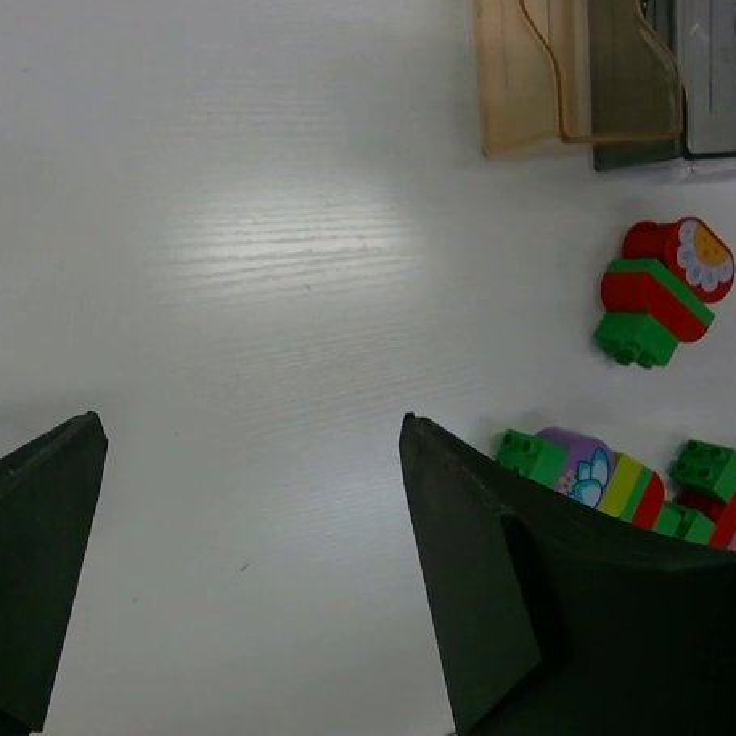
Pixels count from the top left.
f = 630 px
Prompt: If a banner gradually covered the image from the bottom up, which of the small green brick at (633, 338) or the small dark green lego at (534, 458) would be hidden first?
Response: the small dark green lego

Prompt: Someone who gets it wrong says the small dark green lego at (534, 458) is on which side of the gripper in the camera view, left or right?
Response: left

